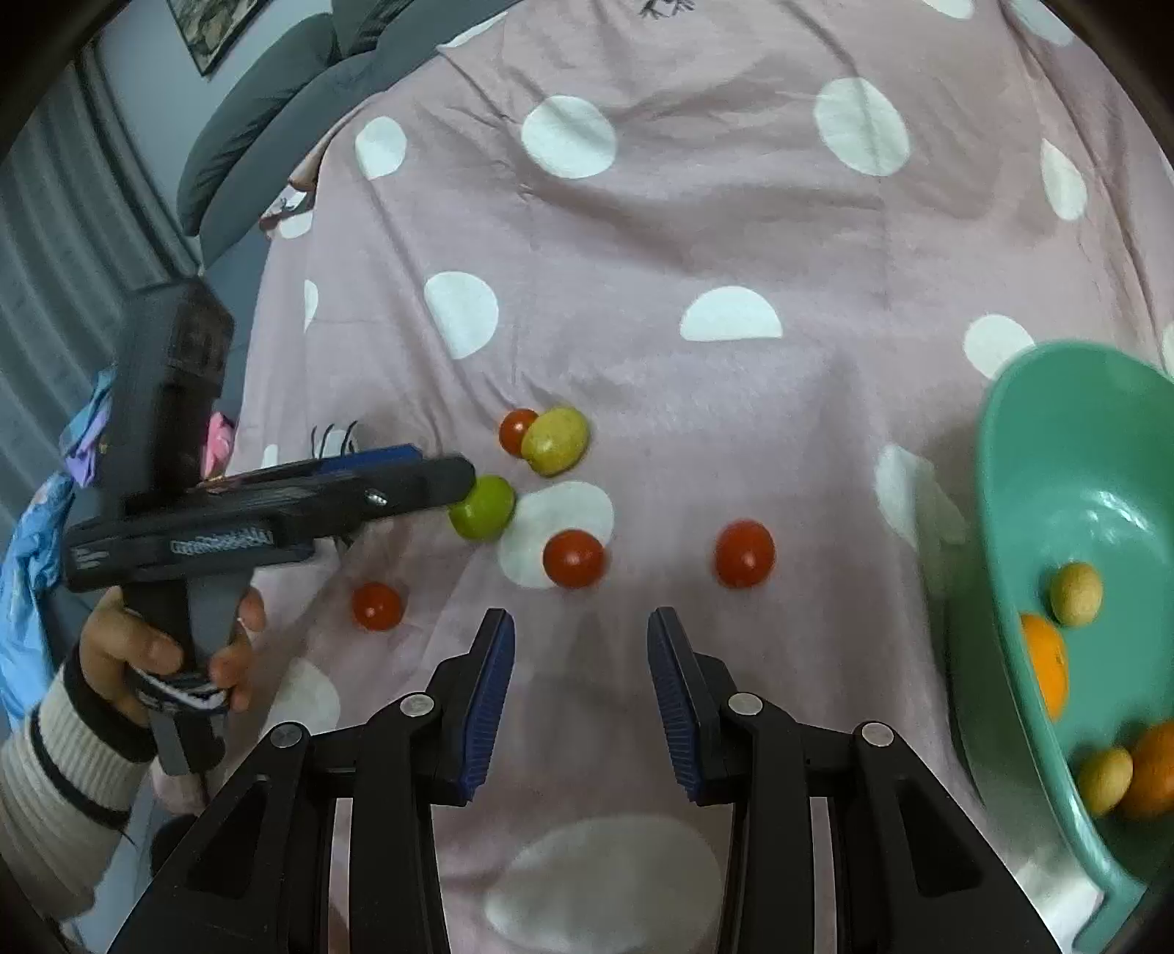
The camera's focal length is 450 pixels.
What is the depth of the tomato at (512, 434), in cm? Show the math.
True span ≈ 3.0 cm
Edges: (506, 452), (522, 409)
Apparent span = √((522 − 506)² + (452 − 409)²) = 46 px
Depth = focal length × true span ÷ apparent span = 450 × 3.0 ÷ 46 = 29.3 cm
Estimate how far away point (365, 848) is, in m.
0.042
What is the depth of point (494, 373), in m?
0.305
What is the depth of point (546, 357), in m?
0.294
